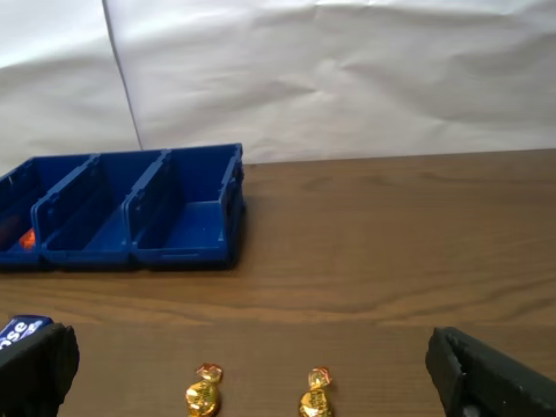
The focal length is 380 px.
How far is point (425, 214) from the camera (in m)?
0.444
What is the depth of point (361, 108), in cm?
54.9
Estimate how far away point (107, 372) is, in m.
0.298
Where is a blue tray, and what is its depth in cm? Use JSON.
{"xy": [144, 207], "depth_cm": 40.0}
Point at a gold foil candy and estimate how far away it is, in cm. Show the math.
Pixel: (203, 394)
Endpoints: (189, 389), (218, 391)
Apparent size = sqrt((218 - 189)^2 + (391 - 389)^2) = 29 px
Physical size ≈ 2.0 cm
Distance from the camera = focal length * physical size / apparent size = 380 * 2.0 / 29 = 26.2 cm
